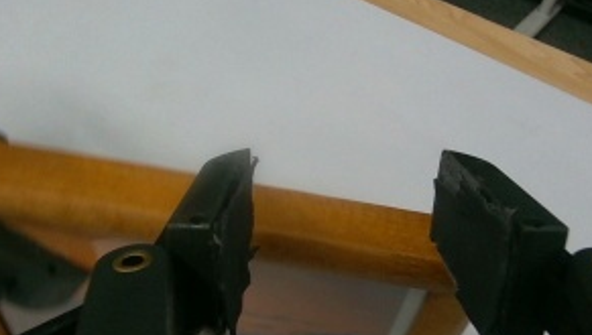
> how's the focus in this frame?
It's soft overall, with fine detail blurred across much of the picture.
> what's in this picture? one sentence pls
A close-up from a gripper camera shows two dark, worn-edged fingers open over a wooden bar, with a flat white surface and a light wood edge beyond it.
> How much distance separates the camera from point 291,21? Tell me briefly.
Point 291,21 is at a depth of 0.398 meters.
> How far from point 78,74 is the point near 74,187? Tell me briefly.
From the point near 74,187 to point 78,74 it is 0.269 meters.
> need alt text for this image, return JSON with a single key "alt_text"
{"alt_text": "Two black gripper fingers held open in front of a brown wooden bar, with a plain white surface behind it."}
